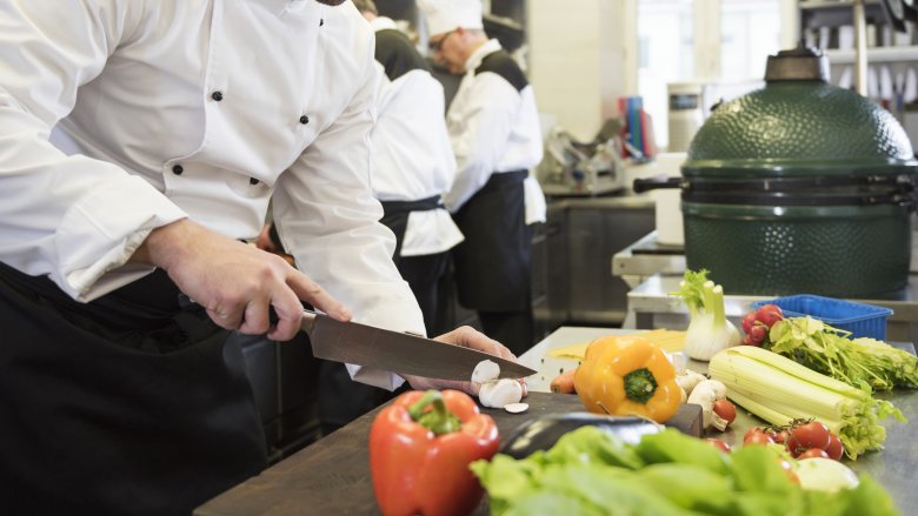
The chef knife sits 1.36 meters from the camera.
The z-distance from the camera to the yellow bell pepper at 627,379 is 1.34 meters.
From the image, the width of the yellow bell pepper at 627,379 is estimated at 0.09 meters.
